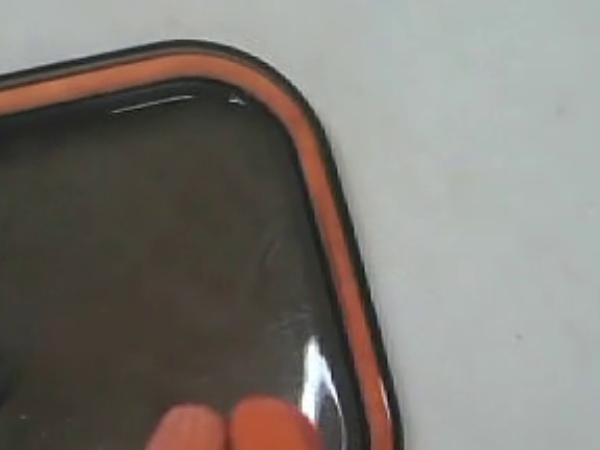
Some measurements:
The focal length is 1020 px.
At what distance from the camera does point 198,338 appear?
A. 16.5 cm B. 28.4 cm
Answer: B
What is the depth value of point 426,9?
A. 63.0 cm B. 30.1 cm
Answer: B
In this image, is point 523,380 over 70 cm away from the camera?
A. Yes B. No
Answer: B
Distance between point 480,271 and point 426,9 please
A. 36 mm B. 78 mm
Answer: B
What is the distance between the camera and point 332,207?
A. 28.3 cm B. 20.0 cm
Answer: A
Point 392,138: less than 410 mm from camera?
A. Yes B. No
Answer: A
